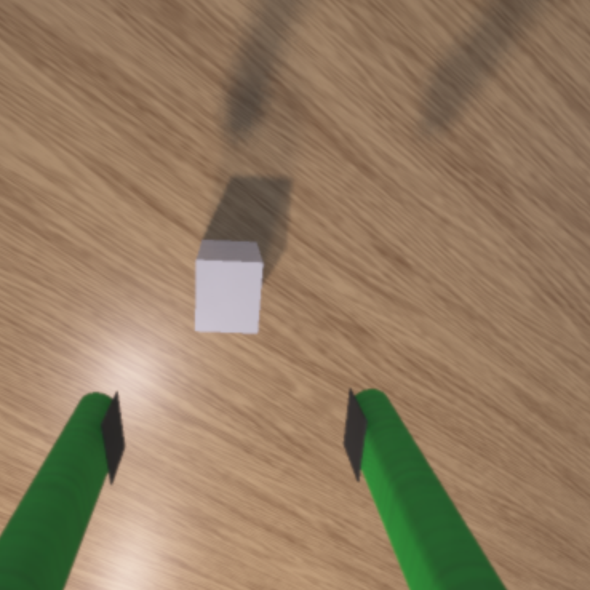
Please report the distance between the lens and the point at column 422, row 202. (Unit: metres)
I'd estimate 0.242 metres.
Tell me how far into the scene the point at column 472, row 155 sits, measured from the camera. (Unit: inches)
Around 9.4 inches.
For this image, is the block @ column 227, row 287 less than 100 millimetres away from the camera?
no
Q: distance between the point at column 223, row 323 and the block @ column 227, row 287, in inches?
My estimate is 0.7 inches.
